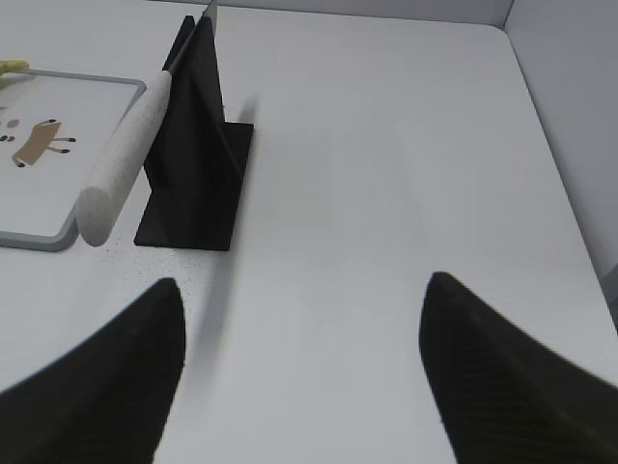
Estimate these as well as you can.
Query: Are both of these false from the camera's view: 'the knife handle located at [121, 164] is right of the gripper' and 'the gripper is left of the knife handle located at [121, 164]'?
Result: yes
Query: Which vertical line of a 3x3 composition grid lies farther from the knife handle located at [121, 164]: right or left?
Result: right
